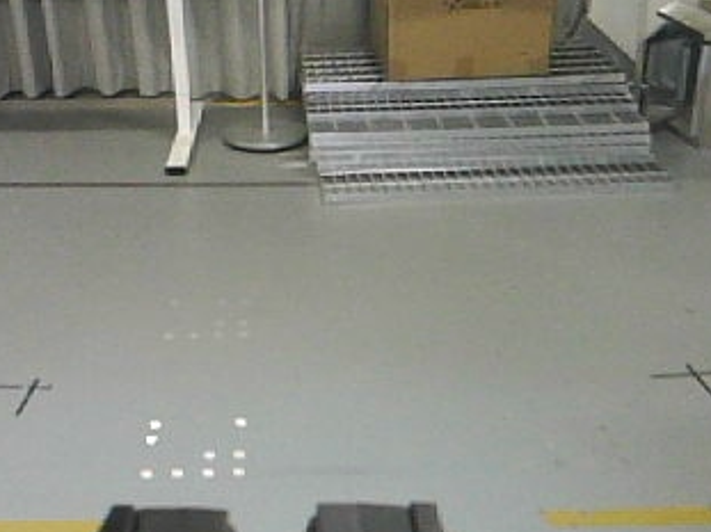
<question>Pixel (42, 366) or pixel (408, 78), farther from camera?</question>
<answer>Pixel (408, 78).</answer>
<question>i need the depth for pixel (248, 85)
Answer in feet. Round it. Say it as you would aloud.</question>
<answer>Thirteen feet.</answer>
<question>Calculate the distance from pixel (177, 441) to pixel (248, 85). Answer in feet. Round it. Say it as you would aloud.</question>
<answer>Seven feet.</answer>
<question>is pixel (348, 117) nearer to camera compared to pixel (177, 441)
Answer yes or no.</question>
<answer>No.</answer>
<question>From where this photo was taken, how far away is pixel (261, 444) in feet? Round it. Say it as you would aloud.</question>
<answer>Six feet.</answer>
<question>Pixel (154, 489) is less than 7 feet from camera, true? Answer yes or no.</question>
<answer>Yes.</answer>
